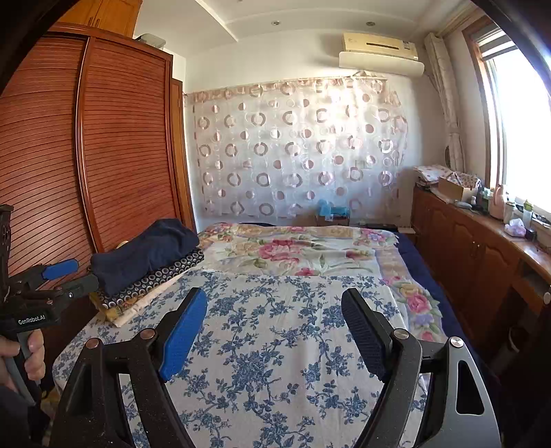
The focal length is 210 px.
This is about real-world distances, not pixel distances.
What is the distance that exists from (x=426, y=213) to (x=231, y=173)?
74.35 inches

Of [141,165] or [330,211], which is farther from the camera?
[330,211]

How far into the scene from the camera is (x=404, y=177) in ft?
5.814

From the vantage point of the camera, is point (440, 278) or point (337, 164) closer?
point (440, 278)

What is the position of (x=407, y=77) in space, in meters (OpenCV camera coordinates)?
(1.314, -1.573, 1.394)

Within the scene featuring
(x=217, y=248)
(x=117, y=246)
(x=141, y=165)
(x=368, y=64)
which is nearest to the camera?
(x=117, y=246)

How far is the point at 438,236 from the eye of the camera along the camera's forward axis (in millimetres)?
1379

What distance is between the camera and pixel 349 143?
178.3 centimetres

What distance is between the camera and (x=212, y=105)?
1.822 meters

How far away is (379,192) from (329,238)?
3.421 feet

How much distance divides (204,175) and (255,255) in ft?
4.656

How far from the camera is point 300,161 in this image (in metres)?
1.927

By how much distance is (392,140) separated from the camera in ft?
5.501

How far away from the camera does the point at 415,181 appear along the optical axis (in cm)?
176.3

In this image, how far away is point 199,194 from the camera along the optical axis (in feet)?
7.196

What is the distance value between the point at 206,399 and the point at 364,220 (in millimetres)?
2063

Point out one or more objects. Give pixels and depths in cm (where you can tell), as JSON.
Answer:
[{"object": "blue-flowered cloth", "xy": [276, 327]}, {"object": "pink-flowered bedspread", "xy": [293, 248], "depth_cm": 112.4}, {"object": "slatted wooden wardrobe", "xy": [121, 155], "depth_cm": 73.3}, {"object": "low wooden cabinet", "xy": [465, 248]}]

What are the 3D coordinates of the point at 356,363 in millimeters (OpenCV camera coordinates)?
(100, 158, 219)
